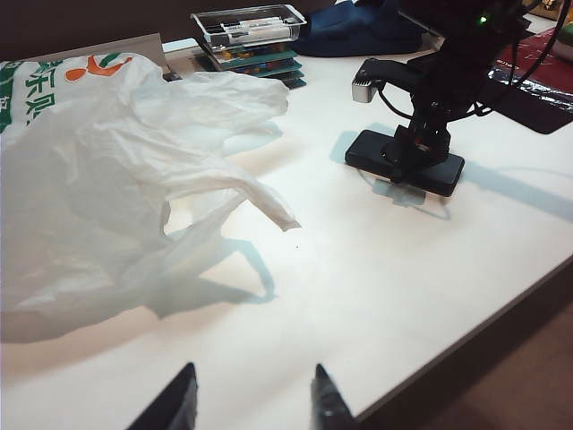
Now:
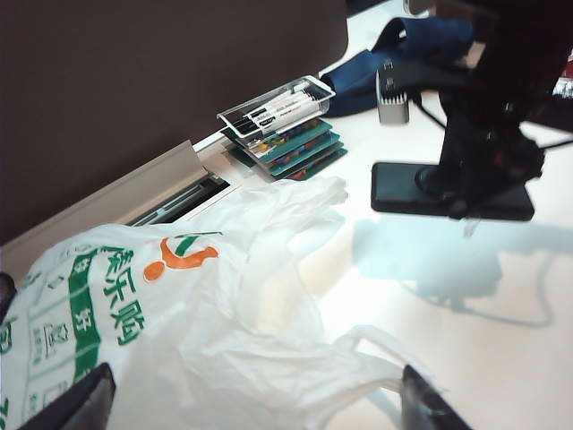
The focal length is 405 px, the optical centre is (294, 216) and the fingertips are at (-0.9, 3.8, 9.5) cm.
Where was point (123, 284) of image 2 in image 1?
[44, 79]
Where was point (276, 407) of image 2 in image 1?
[143, 179]
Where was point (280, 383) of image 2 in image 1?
[153, 163]
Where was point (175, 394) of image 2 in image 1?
[64, 172]
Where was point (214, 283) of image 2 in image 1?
[122, 79]
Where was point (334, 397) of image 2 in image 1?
[195, 181]
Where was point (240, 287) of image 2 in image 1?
[142, 82]
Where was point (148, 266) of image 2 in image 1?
[71, 70]
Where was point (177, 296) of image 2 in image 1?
[89, 93]
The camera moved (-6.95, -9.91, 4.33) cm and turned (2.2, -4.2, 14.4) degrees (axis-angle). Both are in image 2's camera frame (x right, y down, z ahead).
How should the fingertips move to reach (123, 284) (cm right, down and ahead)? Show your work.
In image 1: (44, 79)
Lens distortion: small
Corrected for the turn = (44, 79) rotated by (-2.2, 4.2, -14.4) degrees = (63, 161)
Disparity in y = 161 - 284 = -123 px
Pixels from centre = 161 - 216 = -55 px
Depth = (focal length * move down - pixels from centre * move ahead) / disparity = (405 * (-9.91) - (-55) * 4.33) / (-123) = (-4013.55 - (-238.15)) / (-123) = -3775.4 / (-123) = 30.7 cm
Right of the camera = (x - centre x) * depth / focal length = (123 - 294) * 30.7 / 405 = -13.0 cm
Down from the camera = (y - centre y) * depth / focal length = (284 - 216) * 30.7 / 405 = 5.2 cm
Offset = (right, down, depth) - fingertips = (-13.0, 5.2, 30.7) - (-0.9, 3.8, 9.5) = (-12.1, 1.4, 21.2) cm
Between the fingers? no
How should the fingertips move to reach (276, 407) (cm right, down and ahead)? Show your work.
In image 1: (143, 179)
Lens distortion: small
Corrected for the turn = (143, 179) rotated by (-2.2, 4.2, -14.4) degrees = (173, 229)
Disparity in y = 229 - 407 = -178 px
Pixels from centre = 229 - 216 = 13 px
Depth = (focal length * move down - pixels from centre * move ahead) / disparity = (405 * (-9.91) - 13 * 4.33) / (-178) = (-4013.55 - 56.29) / (-178) = -4069.84 / (-178) = 22.9 cm
Right of the camera = (x - centre x) * depth / focal length = (276 - 294) * 22.9 / 405 = -1.0 cm
Down from the camera = (y - centre y) * depth / focal length = (407 - 216) * 22.9 / 405 = 10.8 cm
Offset = (right, down, depth) - fingertips = (-1.0, 10.8, 22.9) - (-0.9, 3.8, 9.5) = (-0.1, 7.0, 13.4) cm
Between the fingers? no
